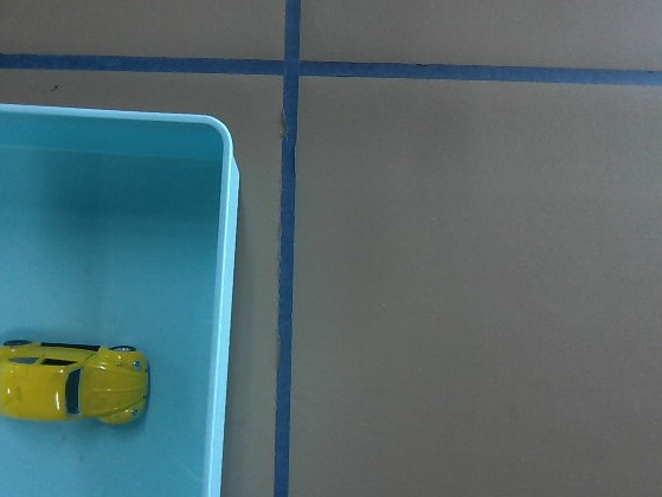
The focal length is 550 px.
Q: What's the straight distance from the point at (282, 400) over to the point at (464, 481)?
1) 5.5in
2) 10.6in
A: 1) 5.5in
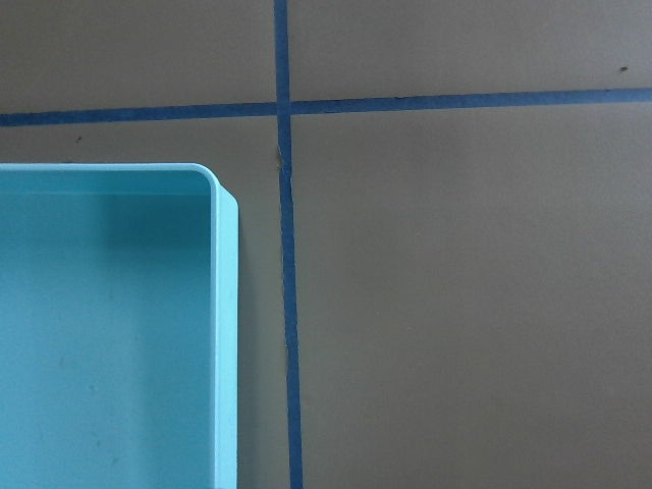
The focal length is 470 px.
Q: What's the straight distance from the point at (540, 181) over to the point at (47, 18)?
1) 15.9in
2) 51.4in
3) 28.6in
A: 1) 15.9in
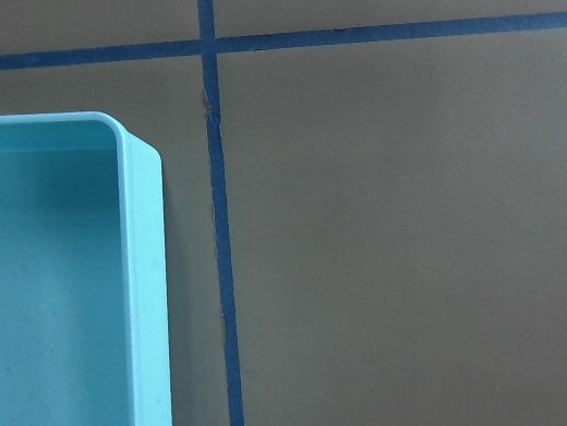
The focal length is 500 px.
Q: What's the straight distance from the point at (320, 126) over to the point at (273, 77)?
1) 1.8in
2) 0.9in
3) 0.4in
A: 1) 1.8in
